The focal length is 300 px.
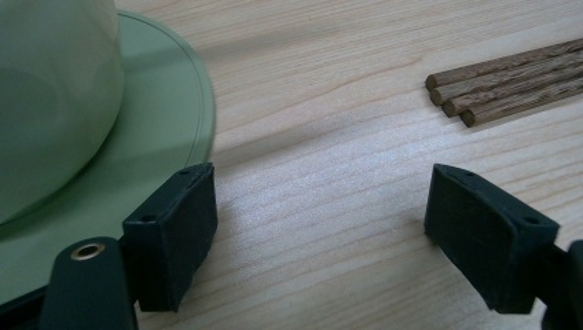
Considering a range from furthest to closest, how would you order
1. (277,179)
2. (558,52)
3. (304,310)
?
(558,52) > (277,179) > (304,310)

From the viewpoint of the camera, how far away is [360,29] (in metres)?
0.154

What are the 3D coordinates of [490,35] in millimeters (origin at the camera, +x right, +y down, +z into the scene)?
(102, -66, 151)

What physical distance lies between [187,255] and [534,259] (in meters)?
0.075

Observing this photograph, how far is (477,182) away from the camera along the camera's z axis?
7.5 centimetres

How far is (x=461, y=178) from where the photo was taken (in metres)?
0.077

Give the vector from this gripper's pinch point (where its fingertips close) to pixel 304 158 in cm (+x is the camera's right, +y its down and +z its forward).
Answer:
(-0.5, -0.9, 0.3)

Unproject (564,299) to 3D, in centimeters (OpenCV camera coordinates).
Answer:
(5.2, 2.5, 5.6)

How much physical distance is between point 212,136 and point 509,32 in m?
0.159

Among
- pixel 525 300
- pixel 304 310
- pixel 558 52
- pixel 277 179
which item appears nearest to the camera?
pixel 525 300

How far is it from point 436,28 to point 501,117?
0.060m

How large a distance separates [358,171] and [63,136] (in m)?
0.092

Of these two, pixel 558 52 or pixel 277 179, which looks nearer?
pixel 277 179

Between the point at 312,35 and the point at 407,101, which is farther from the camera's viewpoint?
the point at 312,35

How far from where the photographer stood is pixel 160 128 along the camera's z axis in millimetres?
118

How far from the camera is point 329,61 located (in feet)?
0.465

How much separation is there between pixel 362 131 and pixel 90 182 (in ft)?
0.342

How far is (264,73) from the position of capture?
138 mm

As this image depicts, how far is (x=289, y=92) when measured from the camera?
132 millimetres

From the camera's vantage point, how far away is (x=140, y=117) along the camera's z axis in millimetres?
120

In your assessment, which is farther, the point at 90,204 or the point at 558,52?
the point at 558,52

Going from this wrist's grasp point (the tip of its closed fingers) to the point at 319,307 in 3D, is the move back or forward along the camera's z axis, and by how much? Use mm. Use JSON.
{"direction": "back", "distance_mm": 23}

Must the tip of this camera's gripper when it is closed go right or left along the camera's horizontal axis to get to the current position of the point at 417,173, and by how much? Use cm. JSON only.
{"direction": "right", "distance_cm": 3.7}

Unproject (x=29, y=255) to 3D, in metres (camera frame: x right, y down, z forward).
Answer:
(-0.082, 0.029, 0.093)

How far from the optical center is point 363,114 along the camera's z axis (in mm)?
126

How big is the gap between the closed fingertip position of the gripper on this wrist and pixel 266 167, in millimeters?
21

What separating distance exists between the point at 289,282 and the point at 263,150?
0.050m
